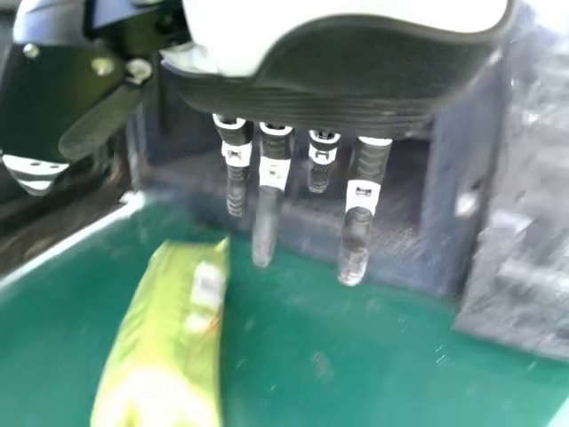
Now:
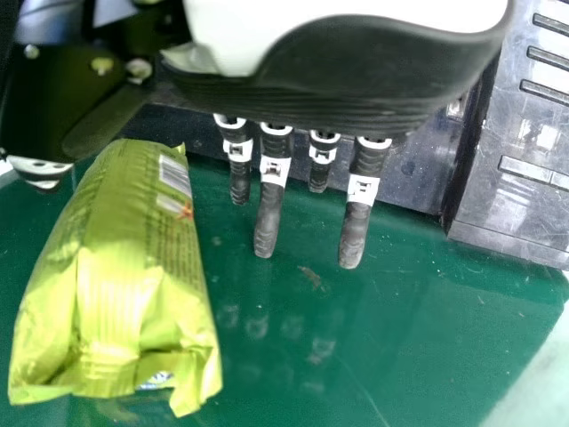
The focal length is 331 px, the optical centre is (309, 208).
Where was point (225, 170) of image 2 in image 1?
hidden
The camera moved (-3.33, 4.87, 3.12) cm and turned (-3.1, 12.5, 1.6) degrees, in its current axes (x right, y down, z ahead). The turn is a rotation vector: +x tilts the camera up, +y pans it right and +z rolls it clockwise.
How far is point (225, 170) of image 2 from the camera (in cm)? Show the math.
Same point in image 1: hidden, so can't triangulate
Estimated depth ≈ 24.3 cm
